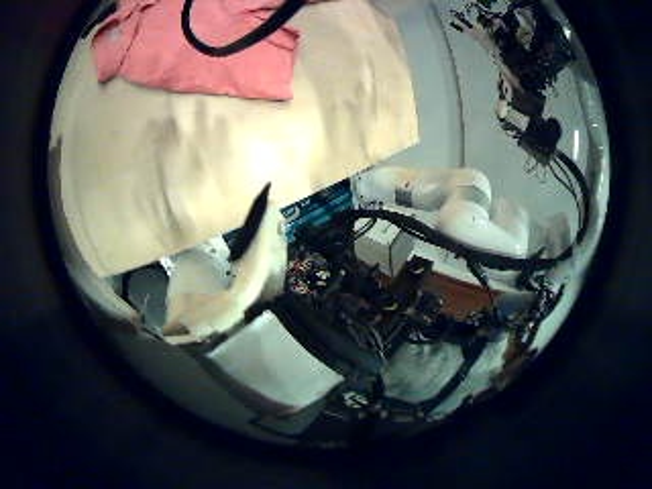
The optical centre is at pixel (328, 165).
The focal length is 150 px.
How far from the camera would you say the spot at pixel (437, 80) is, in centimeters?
77.0 cm
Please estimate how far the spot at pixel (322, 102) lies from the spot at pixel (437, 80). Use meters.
0.947 m
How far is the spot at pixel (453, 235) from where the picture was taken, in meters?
0.185 m
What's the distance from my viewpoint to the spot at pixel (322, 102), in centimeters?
29.0 cm
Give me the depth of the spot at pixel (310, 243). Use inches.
12.3 in
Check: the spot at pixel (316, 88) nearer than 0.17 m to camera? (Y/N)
N
